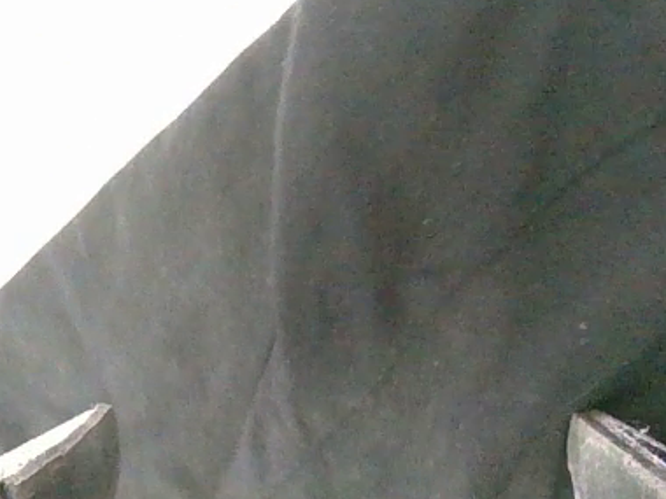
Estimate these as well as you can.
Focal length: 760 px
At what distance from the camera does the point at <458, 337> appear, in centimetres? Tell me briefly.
It's about 14.9 centimeters away.
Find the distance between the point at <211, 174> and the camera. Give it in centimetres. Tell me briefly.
That's 17.9 centimeters.
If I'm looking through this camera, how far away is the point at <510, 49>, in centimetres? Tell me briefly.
It's 13.5 centimeters away.
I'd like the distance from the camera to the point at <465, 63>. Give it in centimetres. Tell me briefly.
13.9 centimeters.
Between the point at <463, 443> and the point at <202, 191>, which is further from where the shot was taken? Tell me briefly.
The point at <202, 191> is further.
